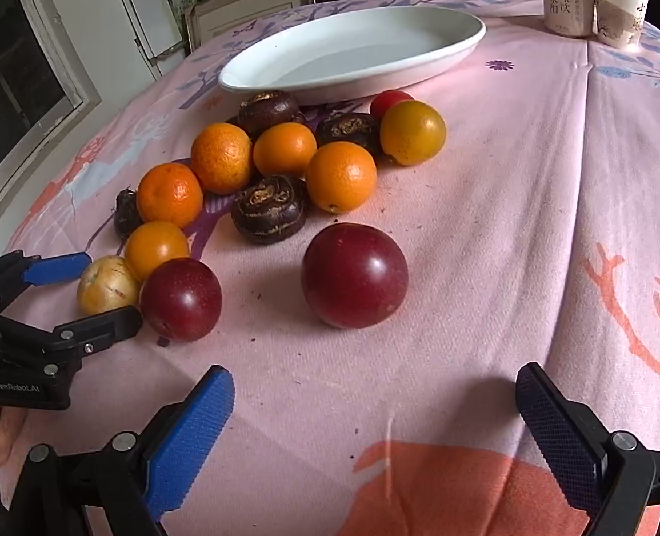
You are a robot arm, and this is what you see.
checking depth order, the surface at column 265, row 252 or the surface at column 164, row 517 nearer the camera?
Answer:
the surface at column 164, row 517
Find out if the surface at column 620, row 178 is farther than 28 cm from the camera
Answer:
no
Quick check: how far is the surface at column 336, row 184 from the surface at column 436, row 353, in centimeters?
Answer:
9.0 cm
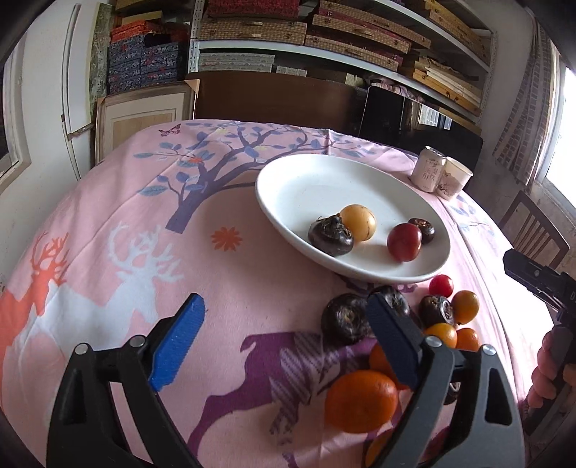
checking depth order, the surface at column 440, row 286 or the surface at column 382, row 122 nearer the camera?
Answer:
the surface at column 440, row 286
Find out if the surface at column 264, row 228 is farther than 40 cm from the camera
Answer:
no
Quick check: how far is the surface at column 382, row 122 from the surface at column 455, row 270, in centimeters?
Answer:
102.2 cm
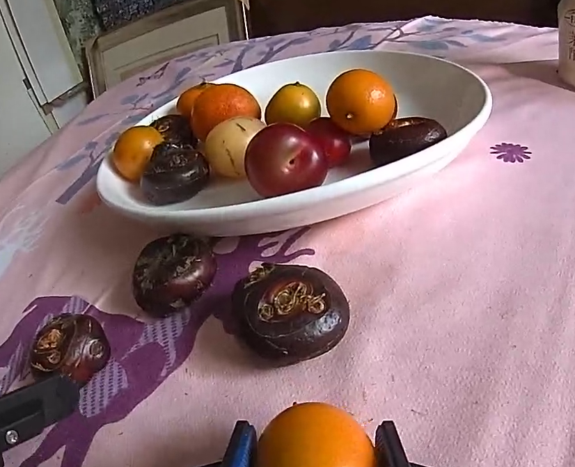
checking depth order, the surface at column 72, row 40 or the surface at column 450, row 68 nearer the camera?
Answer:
the surface at column 450, row 68
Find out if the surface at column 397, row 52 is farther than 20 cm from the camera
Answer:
yes
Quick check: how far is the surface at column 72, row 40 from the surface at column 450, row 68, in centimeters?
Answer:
156.8 cm
